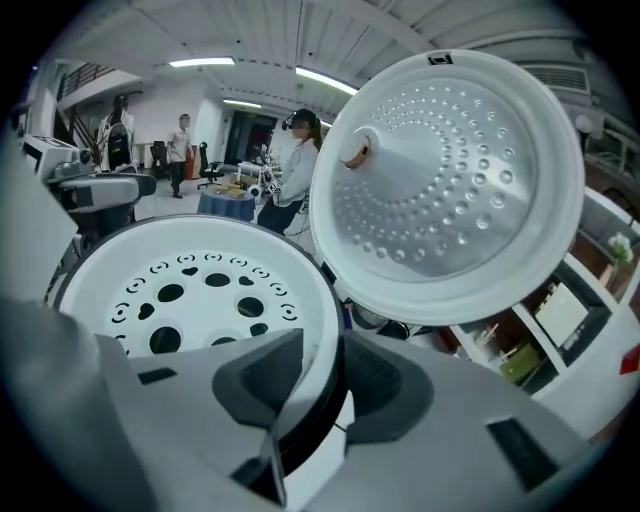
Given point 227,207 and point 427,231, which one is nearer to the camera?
point 427,231

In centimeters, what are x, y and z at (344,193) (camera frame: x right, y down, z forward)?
(2.6, -7.9, 17.8)

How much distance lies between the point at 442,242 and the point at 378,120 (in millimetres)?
150

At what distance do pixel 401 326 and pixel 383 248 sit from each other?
4.674 ft

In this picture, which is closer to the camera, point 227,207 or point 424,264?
point 424,264

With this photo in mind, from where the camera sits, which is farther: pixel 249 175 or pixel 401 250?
pixel 249 175

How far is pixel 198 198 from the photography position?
2.409 metres

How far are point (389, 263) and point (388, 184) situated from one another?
7.6cm

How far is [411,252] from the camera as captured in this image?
111 mm

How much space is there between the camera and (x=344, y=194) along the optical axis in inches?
7.00

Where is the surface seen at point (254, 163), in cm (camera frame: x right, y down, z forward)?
(-188.8, -256.9, 352.6)

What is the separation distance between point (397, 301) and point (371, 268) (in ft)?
0.138

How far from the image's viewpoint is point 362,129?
0.146 meters

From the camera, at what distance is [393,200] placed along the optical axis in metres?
0.127

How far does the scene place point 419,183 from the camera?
10.5 centimetres

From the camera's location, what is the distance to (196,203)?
2.223 meters

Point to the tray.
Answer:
(190, 291)

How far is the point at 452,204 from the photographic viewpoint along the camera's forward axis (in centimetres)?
8.4
